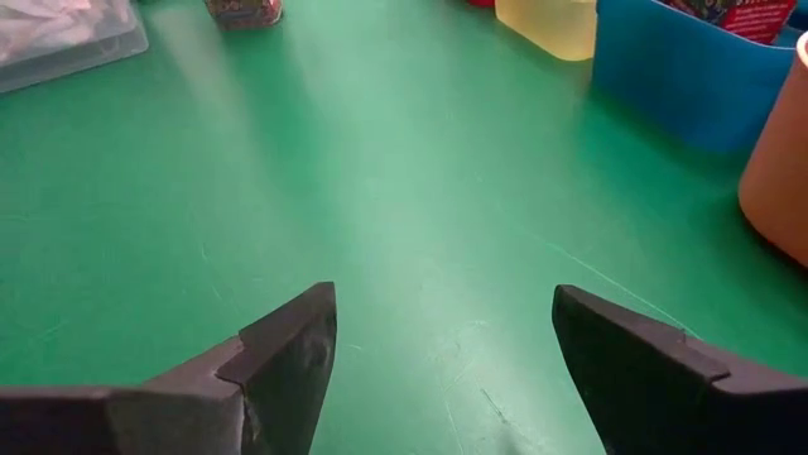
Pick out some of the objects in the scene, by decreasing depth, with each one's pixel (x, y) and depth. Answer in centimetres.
- clear plastic container: [120, 33]; 37.2 cm
- blue plastic bin: [707, 86]; 21.4 cm
- terracotta pot: [773, 192]; 17.7 cm

